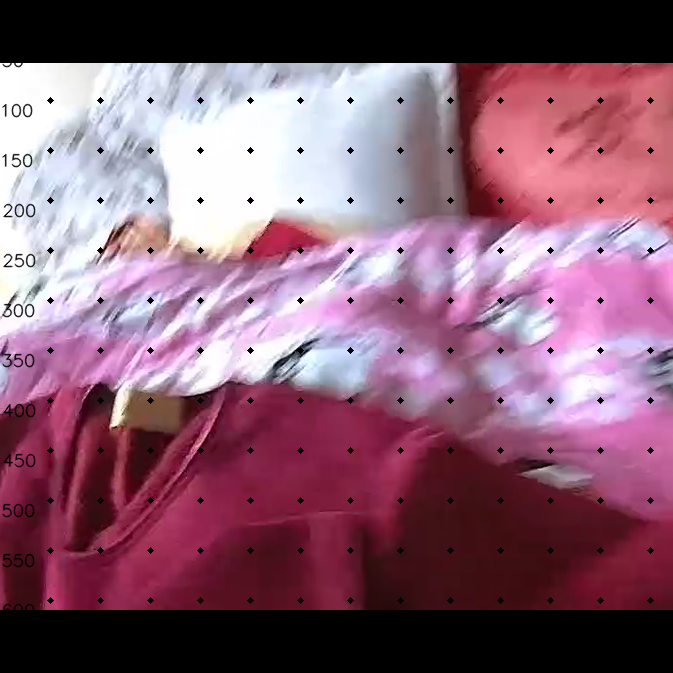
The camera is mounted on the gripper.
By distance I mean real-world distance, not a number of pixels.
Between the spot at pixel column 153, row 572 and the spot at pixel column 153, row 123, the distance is 826 millimetres.
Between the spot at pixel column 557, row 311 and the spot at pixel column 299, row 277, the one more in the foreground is the spot at pixel column 557, row 311.
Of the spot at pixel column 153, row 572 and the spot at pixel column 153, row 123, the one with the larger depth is the spot at pixel column 153, row 123.
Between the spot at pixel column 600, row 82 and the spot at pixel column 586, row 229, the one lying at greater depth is the spot at pixel column 600, row 82.
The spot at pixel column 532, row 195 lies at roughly 672 millimetres from the camera.
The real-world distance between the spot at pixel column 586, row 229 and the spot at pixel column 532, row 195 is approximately 309 millimetres.
